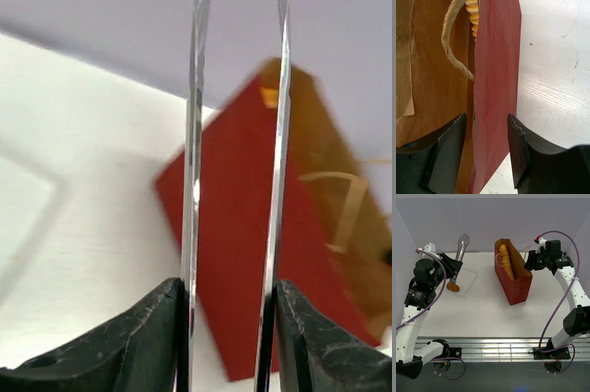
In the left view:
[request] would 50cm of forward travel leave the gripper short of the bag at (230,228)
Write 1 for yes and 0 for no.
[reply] 0
